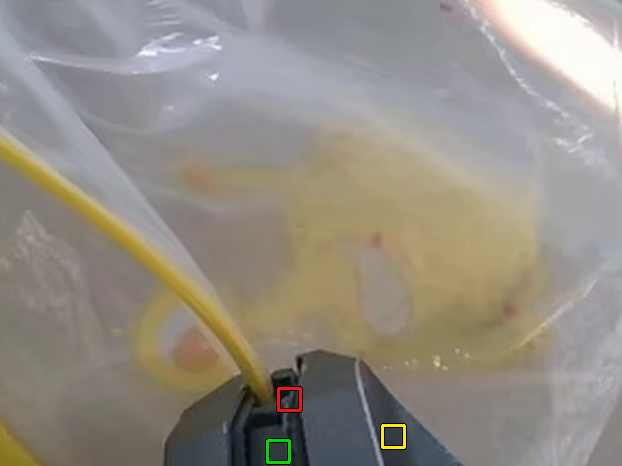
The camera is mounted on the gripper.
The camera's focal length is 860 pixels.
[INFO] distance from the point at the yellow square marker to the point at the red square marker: 1.2 centimetres.
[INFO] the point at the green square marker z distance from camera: 7.3 centimetres.
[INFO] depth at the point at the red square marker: 8.0 centimetres.
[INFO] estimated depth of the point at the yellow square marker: 7.2 centimetres.
